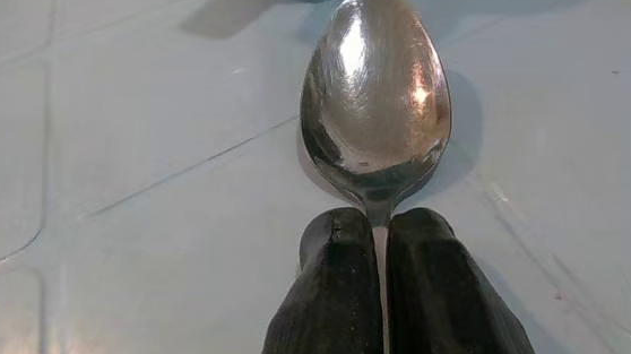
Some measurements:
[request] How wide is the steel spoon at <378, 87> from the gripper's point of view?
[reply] 1.8 inches.
